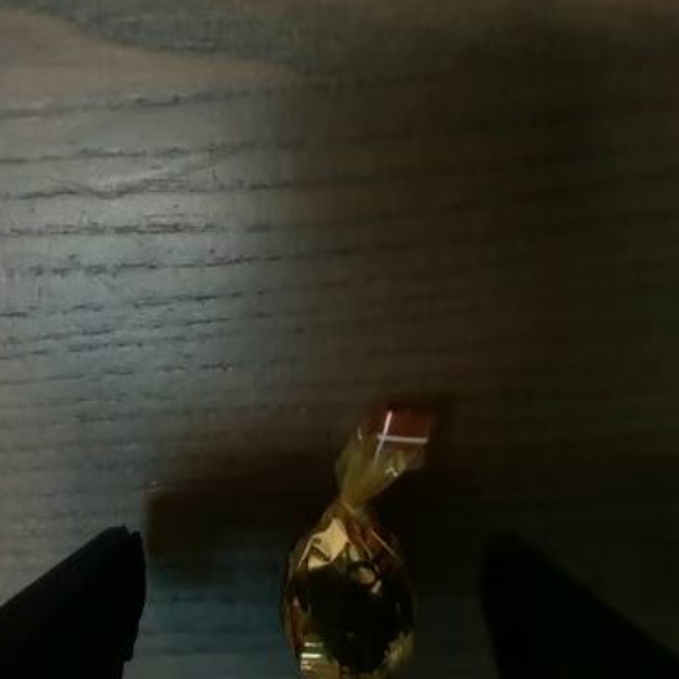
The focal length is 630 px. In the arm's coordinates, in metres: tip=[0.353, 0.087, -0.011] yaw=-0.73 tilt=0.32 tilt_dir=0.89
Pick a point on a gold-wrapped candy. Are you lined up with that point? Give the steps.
Gold-wrapped candy: at (347, 567)
Spot straight below the gripper: (322, 533)
Gap right in the image: about 0.003 m
Gap up in the image: about -0.001 m
Image right, in the arm's axes = (cos(yaw), sin(yaw)) = (cos(-0.73), sin(-0.73)) = (0.745, -0.667)
Image up, in the arm's axes = (-sin(yaw), cos(yaw)) = (0.667, 0.745)
Move = gap right * image right + gap up * image up = 0.003 * (0.745, -0.667) + (-0.001) * (0.667, 0.745) = (0.002, -0.003) m
Target = tip + move = (0.353, 0.087) + (0.002, -0.003) = (0.355, 0.084) m
Length of the move = sqrt(0.002^2 + (-0.003)^2) = 0.004 m
Lined up (within 0.02 m)? 0.004 < 0.02, so yes
